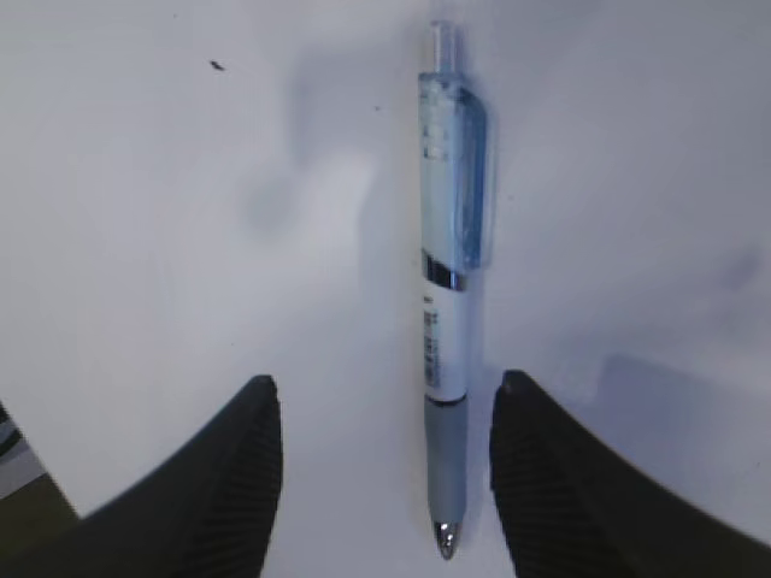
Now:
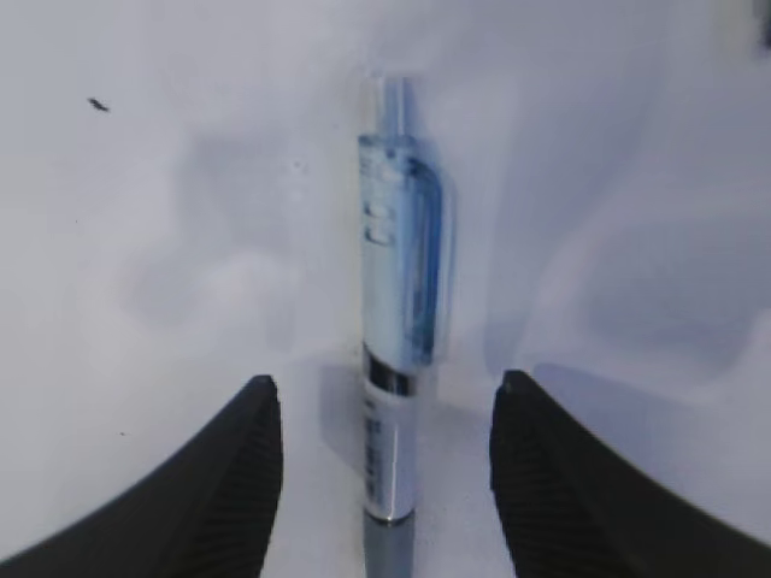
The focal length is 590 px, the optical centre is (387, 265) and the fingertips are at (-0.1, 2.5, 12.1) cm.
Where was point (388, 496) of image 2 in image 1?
[444, 380]
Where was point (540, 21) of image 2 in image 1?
out of view
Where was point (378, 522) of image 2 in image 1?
[436, 404]
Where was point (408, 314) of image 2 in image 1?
[459, 223]
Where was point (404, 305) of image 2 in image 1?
[455, 213]
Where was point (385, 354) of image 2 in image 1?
[440, 255]
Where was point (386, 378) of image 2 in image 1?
[441, 275]
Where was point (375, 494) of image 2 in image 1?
[433, 378]
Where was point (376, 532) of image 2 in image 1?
[434, 413]
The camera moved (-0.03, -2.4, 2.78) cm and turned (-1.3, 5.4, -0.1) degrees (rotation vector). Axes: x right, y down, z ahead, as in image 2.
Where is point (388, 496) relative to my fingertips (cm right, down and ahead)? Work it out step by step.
In image 1: (444, 380)
Lens distortion: small
Corrected for the turn = (444, 380) rotated by (1.3, -5.4, 0.1) degrees = (388, 366)
Disparity in y = 366 - 496 = -130 px
Pixels from centre = 366 - 265 = 101 px
Depth = (focal length * move down - pixels from centre * move ahead) / disparity = (590 * (-2.4) - 101 * 2.78) / (-130) = (-1416 - 280.78) / (-130) = -1696.78 / (-130) = 13.1 cm
Right of the camera = (x - centre x) * depth / focal length = (388 - 387) * 13.1 / 590 = 0.0 cm
Down from the camera = (y - centre y) * depth / focal length = (496 - 265) * 13.1 / 590 = 5.1 cm
From the fingertips = (right, down, depth) - fingertips = (0.0, 5.1, 13.1) - (-0.1, 2.5, 12.1) = (0.1, 2.6, 1.0) cm
Between the fingers? no
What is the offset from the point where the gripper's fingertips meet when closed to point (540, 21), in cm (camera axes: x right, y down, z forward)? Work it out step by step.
In image 1: out of view, so can't triangulate
Depth ≈ 10.5 cm
Right of the camera = (x - centre x) * depth / focal length = (540 - 387) * 10.5 / 590 = 2.7 cm
Down from the camera = (y - centre y) * depth / focal length = (21 - 265) * 10.5 / 590 = -4.3 cm
From the fingertips = (right, down, depth) - fingertips = (2.7, -4.3, 10.5) - (-0.1, 2.5, 12.1) = (2.8, -6.8, -1.6) cm
Between the fingers? no
